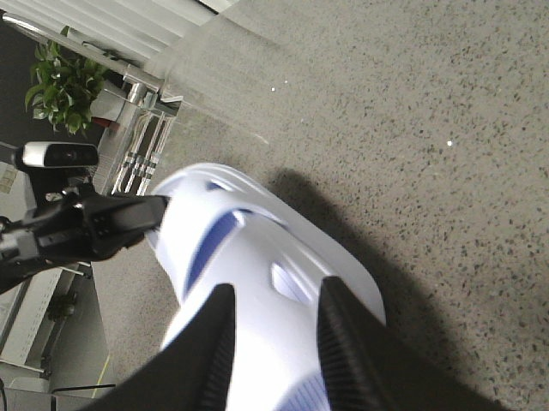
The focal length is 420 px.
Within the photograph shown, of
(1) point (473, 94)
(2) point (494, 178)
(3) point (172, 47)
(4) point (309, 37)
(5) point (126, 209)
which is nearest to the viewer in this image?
(2) point (494, 178)

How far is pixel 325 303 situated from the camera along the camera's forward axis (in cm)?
10.0

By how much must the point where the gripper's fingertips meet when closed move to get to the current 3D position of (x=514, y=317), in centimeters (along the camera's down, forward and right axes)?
(2.0, 6.5, 10.1)

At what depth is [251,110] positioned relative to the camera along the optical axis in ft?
1.706

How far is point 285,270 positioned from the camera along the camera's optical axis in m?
0.216

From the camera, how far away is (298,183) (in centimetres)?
36.9

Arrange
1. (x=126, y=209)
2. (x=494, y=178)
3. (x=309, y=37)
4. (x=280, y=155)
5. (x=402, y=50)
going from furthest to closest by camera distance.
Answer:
(x=309, y=37) → (x=280, y=155) → (x=126, y=209) → (x=402, y=50) → (x=494, y=178)

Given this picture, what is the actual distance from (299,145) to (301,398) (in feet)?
0.819

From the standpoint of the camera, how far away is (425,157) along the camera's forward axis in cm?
25.6

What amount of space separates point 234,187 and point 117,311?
0.487 m

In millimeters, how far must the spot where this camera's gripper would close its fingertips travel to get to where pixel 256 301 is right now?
94

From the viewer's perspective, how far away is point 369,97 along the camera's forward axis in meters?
0.327

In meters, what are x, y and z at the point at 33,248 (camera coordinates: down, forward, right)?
(0.042, 0.344, -0.198)

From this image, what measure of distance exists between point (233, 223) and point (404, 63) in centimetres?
16.8

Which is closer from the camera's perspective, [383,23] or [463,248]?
[463,248]

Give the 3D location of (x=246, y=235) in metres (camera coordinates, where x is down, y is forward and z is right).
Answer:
(0.023, 0.242, -0.018)

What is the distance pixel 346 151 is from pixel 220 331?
0.255 metres

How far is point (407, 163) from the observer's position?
0.267 meters

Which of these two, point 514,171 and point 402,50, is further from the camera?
point 402,50

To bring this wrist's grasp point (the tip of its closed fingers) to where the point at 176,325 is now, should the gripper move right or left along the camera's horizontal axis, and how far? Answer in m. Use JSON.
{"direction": "left", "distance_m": 0.056}

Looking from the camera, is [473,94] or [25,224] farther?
[25,224]

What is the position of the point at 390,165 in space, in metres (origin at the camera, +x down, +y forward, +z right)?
(-0.021, 0.279, 0.075)

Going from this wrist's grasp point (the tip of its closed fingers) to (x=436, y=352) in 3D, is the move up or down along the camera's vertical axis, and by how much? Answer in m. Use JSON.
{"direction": "down", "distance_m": 0.044}

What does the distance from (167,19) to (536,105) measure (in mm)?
972

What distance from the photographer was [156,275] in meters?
0.600

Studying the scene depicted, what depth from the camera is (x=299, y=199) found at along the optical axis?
0.356 metres

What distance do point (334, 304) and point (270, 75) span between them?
449 mm
